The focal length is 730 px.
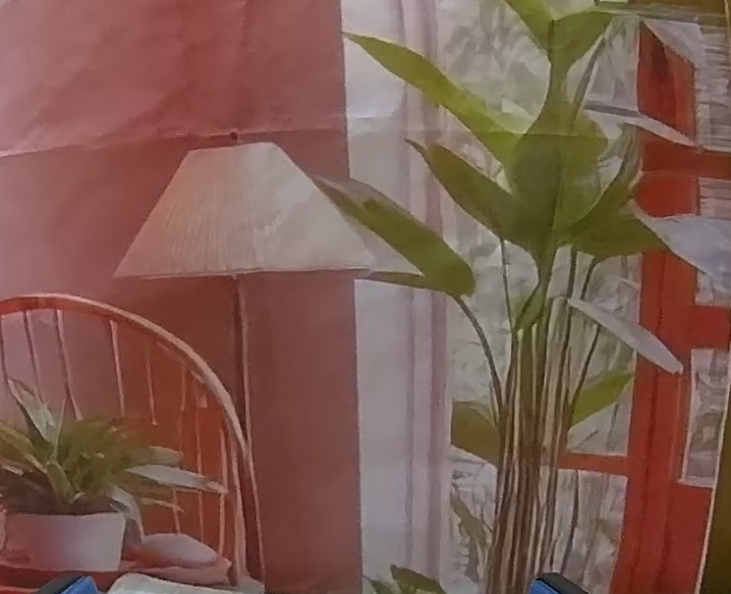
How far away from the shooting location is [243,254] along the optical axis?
26.36 inches

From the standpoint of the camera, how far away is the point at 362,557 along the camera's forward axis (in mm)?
760

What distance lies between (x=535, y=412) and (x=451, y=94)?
0.315 metres

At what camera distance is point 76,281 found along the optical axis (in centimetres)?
66.9

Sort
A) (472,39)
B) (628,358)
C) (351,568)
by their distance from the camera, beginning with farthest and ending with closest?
1. (351,568)
2. (628,358)
3. (472,39)

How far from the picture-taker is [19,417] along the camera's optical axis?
2.304 ft

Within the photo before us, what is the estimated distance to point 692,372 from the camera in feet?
2.274

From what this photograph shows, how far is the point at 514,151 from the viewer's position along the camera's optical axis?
659mm

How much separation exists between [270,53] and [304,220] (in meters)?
0.157

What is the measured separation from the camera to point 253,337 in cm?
69.0

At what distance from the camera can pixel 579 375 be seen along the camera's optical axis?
0.698 meters

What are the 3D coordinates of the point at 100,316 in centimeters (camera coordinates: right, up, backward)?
(-25.5, -1.5, -67.9)

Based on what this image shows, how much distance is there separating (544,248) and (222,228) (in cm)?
29.8

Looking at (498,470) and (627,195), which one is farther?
(498,470)

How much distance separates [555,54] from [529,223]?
0.533 ft

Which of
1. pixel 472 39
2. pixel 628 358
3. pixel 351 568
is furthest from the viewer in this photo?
pixel 351 568

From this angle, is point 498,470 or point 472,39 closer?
point 472,39

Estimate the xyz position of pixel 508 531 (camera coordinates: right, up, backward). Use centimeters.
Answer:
(15.4, -24.4, -74.0)

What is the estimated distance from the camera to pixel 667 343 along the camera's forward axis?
0.690 meters

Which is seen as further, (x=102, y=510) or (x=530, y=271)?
(x=102, y=510)

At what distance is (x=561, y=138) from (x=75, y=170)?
0.450 m

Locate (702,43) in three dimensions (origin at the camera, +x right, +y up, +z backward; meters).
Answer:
(0.332, 0.258, -0.641)

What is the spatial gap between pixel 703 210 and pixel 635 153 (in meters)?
0.091
